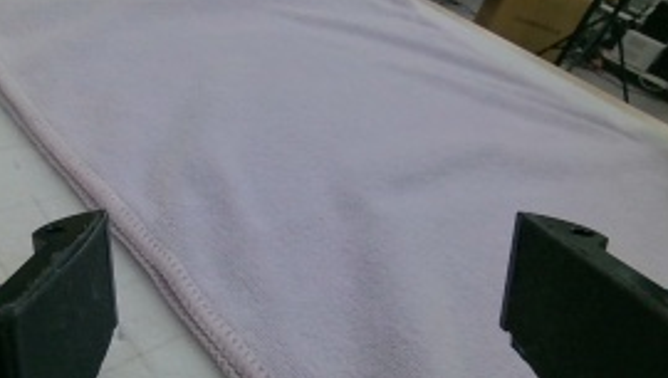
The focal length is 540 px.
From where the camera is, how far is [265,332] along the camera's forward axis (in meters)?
0.162

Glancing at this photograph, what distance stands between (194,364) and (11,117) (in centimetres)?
13.5

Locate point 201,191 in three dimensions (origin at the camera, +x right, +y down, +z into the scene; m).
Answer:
(-0.052, 0.001, 0.206)

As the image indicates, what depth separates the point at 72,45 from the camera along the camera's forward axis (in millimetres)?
266

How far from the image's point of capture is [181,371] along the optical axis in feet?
0.462

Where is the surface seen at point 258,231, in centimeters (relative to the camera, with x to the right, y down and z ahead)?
(-2.9, 1.6, 19.9)

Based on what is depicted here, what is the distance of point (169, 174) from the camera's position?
0.684 ft

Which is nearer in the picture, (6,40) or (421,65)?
(6,40)

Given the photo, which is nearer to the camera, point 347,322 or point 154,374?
point 154,374

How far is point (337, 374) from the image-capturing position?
0.159 meters

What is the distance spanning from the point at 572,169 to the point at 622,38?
3029 mm

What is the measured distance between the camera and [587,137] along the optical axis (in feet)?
1.301

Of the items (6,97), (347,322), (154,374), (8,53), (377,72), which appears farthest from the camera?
(377,72)

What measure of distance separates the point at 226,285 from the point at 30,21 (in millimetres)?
204

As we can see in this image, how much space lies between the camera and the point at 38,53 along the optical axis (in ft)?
0.813

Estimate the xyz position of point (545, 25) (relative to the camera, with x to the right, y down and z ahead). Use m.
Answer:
(0.978, -0.765, 2.733)

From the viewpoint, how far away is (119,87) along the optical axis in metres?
0.249

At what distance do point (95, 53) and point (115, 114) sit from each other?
6.0cm

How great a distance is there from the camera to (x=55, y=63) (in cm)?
24.7

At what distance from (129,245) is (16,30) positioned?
164mm

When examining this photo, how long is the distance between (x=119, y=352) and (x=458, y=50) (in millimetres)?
399

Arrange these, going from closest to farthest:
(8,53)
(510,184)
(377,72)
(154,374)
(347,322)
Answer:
(154,374)
(347,322)
(8,53)
(510,184)
(377,72)

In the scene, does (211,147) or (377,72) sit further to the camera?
(377,72)
